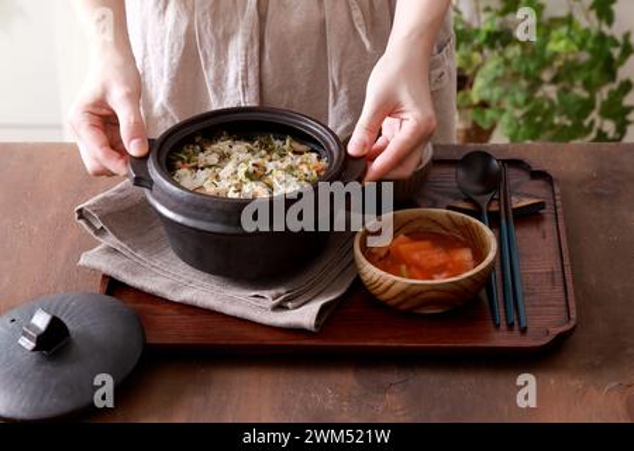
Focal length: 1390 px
Input: What's the z-distance of the wooden bowl at pixel (x=430, y=288) from the camera?
Output: 4.2 feet.
Input: How much distance separates the camera from the dark wooden tray at pixel (x=383, y=320)?
Output: 4.3 feet.
Input: depth from camera for the black clay pot at pixel (x=220, y=217)
Output: 4.2 feet.
